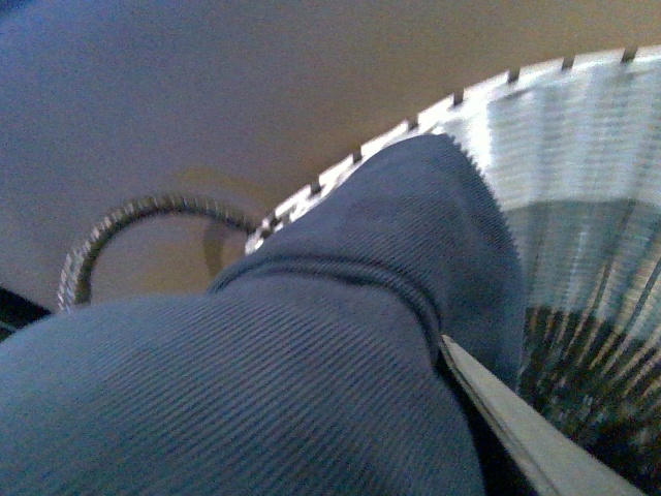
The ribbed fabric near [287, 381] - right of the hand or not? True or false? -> False
